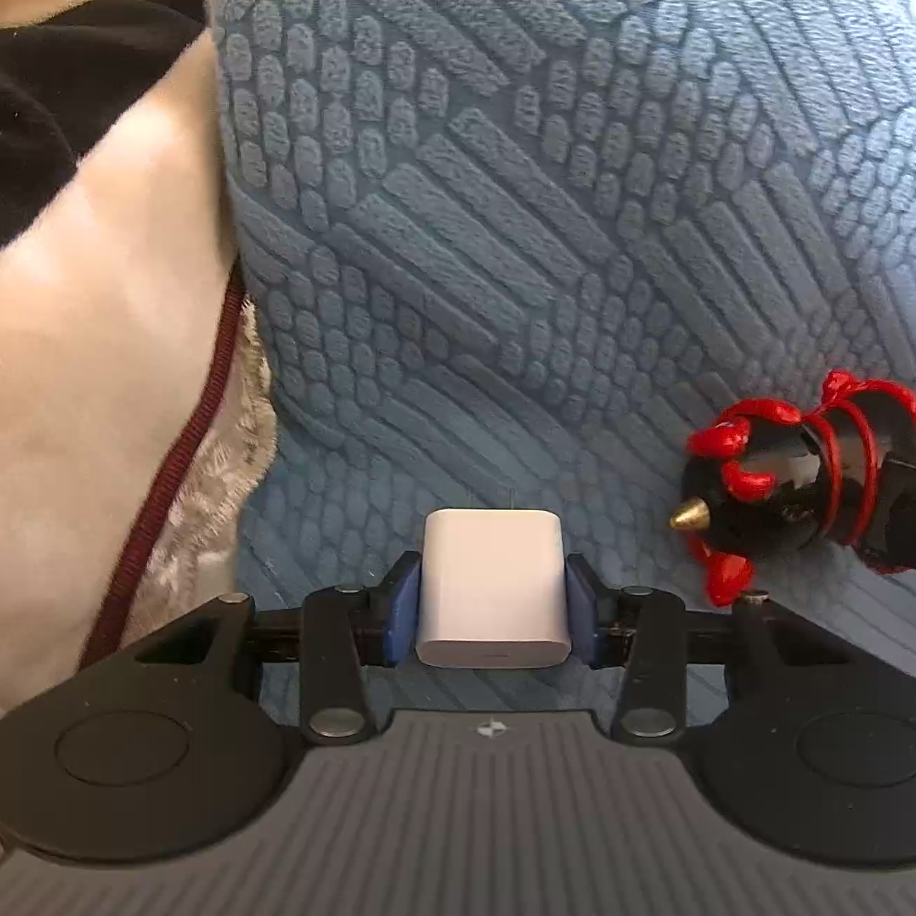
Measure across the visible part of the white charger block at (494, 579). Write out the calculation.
Real size ≈ 4.2 cm
Opposite edges: (493, 668), (495, 509)
Size in pixels = √((495 - 493)² + (668 - 509)²) = 159 px
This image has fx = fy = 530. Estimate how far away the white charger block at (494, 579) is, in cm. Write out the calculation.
Depth = focal length · real size / size in pixels = 530 · 4.2 / 159 = 14.0 cm
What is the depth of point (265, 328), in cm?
13.9
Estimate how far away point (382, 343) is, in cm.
15.2
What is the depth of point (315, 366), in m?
0.151
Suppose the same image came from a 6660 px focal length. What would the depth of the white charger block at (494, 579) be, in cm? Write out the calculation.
Depth = focal length · real size / size in pixels = 6660 · 4.2 / 159 = 175.9 cm
